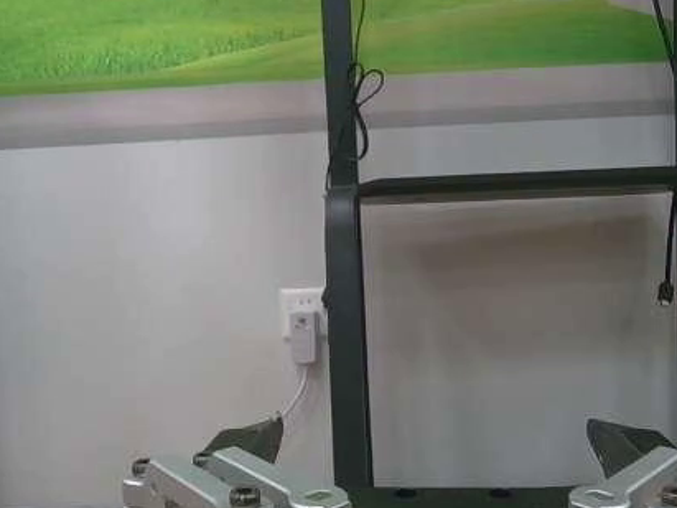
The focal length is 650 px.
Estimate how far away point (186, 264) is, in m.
1.088
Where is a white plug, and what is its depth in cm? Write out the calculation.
Position in the image: (302, 320)
Edges: (303, 312), (303, 363)
Span in the image = 363 − 312 = 51 px
True span ≈ 8.4 cm
Depth = focal length × true span ÷ span in the image = 650 × 8.4 ÷ 51 = 107.1 cm
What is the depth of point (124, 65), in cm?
105.6
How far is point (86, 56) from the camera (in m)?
1.055
